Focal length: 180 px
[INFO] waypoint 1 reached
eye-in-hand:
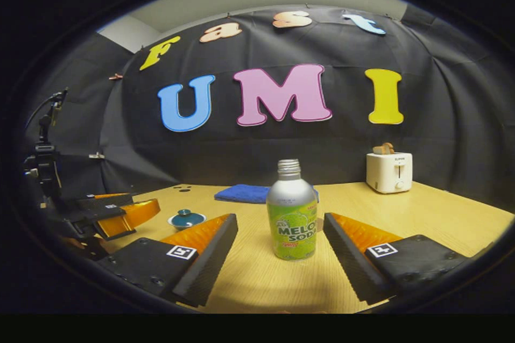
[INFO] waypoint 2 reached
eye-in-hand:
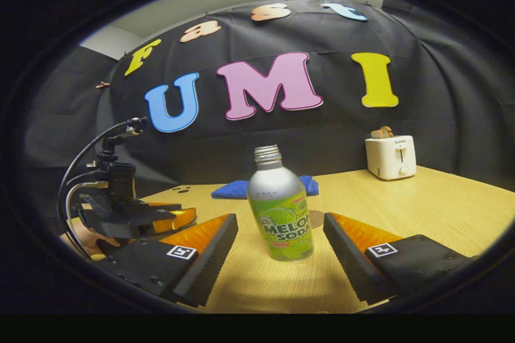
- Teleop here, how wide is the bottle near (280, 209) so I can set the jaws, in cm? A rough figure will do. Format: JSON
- {"value_cm": 6}
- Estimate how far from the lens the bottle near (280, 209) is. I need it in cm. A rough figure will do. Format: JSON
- {"value_cm": 17}
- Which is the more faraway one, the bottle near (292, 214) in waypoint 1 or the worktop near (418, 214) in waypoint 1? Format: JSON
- {"value": "worktop"}
